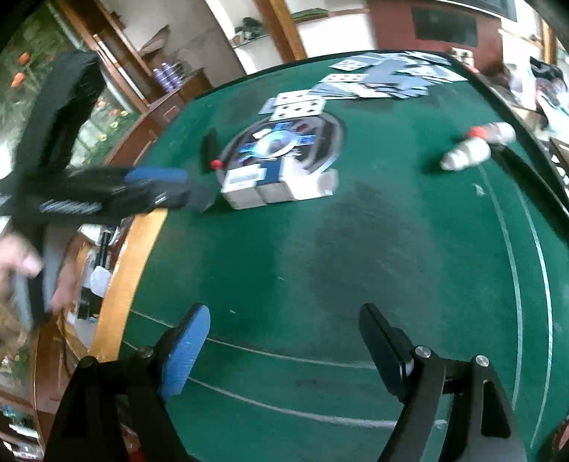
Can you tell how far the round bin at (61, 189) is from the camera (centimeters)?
not found
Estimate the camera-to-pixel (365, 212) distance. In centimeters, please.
20.2 cm
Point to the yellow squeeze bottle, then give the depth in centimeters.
no yellow squeeze bottle in view
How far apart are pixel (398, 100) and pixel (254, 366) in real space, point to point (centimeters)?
39.4 cm
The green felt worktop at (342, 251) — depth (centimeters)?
19.0 cm
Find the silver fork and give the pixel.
no silver fork in this image
